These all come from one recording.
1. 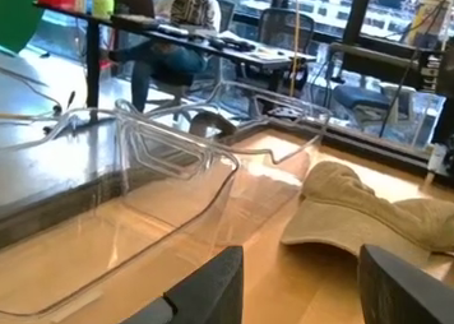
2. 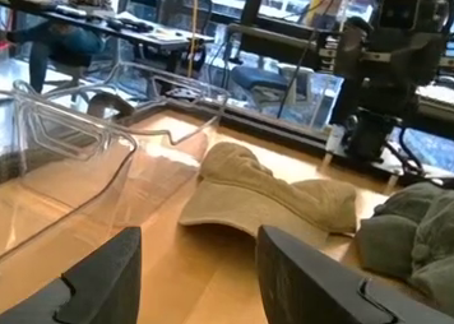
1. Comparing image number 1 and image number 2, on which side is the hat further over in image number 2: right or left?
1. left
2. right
1.
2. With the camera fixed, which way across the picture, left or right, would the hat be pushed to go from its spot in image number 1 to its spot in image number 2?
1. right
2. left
2.
